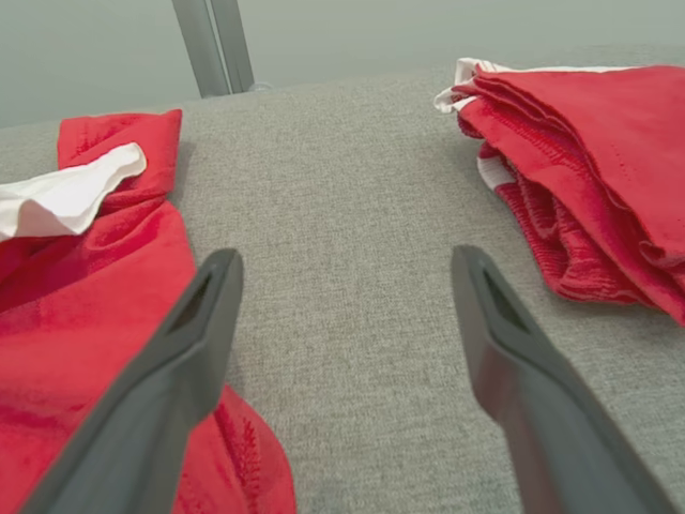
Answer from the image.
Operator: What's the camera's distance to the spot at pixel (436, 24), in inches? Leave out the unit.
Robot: 26
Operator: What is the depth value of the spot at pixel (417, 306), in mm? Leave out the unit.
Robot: 206
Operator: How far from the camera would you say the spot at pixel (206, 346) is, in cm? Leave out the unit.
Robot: 8
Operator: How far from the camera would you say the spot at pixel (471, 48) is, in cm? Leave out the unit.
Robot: 68
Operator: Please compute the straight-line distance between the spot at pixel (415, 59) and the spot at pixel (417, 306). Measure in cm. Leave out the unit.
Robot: 55
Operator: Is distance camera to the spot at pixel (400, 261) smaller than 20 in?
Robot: Yes
